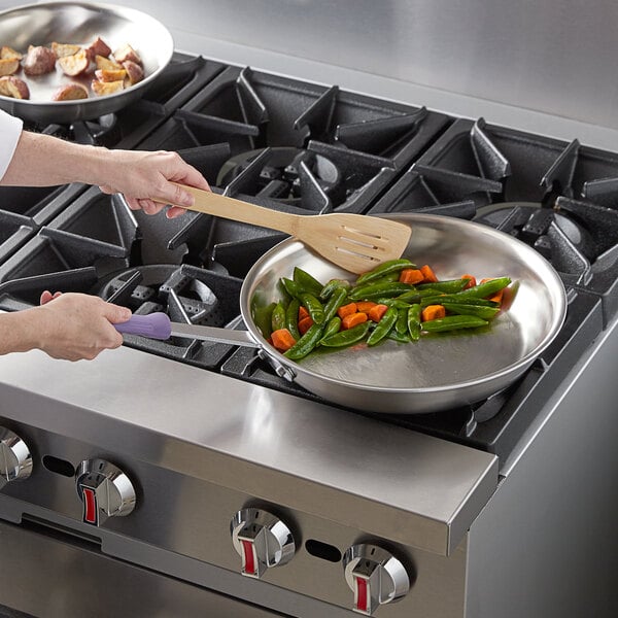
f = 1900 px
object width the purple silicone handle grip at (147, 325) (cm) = 2.4
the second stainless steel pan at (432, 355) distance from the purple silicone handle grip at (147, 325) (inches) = 12.4
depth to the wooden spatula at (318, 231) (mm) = 2176
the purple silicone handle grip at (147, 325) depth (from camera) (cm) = 203.2
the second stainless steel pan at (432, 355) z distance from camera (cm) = 208.3
